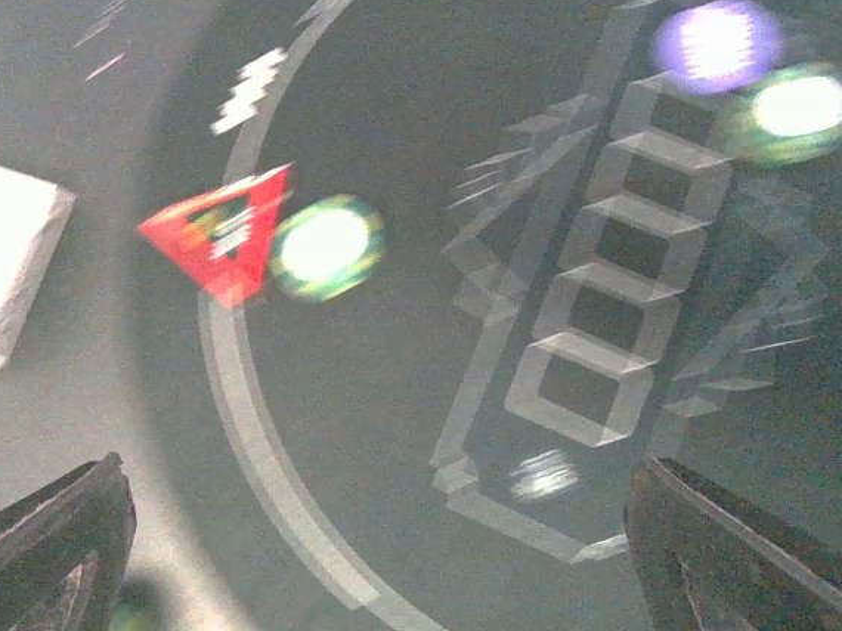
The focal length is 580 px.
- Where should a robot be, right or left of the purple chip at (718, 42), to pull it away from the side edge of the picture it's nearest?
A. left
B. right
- A
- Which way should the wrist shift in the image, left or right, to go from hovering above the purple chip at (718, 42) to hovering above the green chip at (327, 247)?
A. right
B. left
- B
